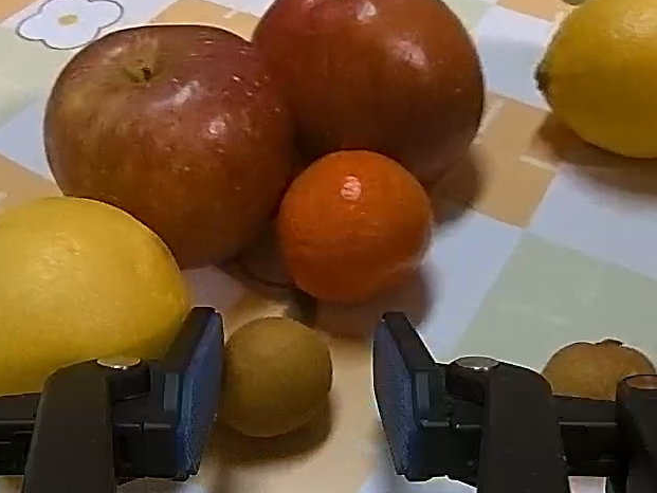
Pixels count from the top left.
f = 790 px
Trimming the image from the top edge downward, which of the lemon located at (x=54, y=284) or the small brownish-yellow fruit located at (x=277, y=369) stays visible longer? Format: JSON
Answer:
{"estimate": "the small brownish-yellow fruit"}
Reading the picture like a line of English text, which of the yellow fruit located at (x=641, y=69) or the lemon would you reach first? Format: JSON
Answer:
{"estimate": "the lemon"}
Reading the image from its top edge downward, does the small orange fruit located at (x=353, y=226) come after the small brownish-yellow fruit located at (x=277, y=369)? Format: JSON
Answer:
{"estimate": "no"}
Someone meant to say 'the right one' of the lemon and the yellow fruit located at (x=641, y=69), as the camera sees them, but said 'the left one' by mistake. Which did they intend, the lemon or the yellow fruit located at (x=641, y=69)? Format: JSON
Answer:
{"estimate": "the yellow fruit"}
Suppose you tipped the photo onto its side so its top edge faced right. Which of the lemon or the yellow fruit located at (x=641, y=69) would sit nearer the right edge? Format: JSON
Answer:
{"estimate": "the yellow fruit"}
